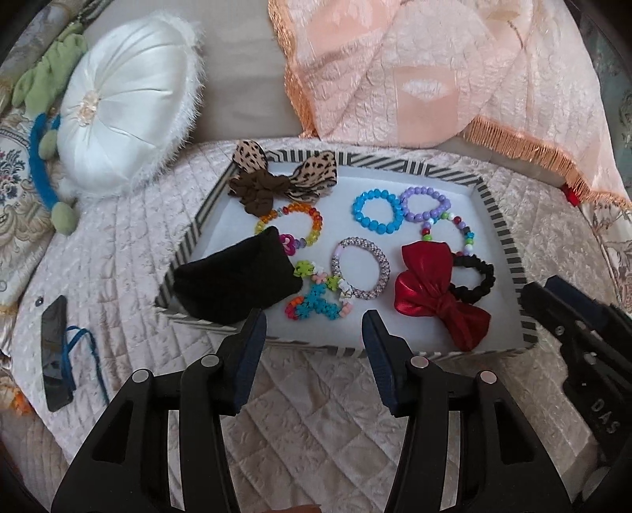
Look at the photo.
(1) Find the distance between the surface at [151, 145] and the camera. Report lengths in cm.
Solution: about 28.8 centimeters
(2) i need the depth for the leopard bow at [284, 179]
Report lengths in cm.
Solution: about 24.7 centimeters
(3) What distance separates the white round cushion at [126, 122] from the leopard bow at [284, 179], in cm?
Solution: about 28.9 centimeters
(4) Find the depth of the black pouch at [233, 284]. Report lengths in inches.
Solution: about 7.0 inches
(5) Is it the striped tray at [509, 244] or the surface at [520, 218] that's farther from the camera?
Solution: the surface at [520, 218]
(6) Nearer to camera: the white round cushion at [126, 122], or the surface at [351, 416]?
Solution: the surface at [351, 416]
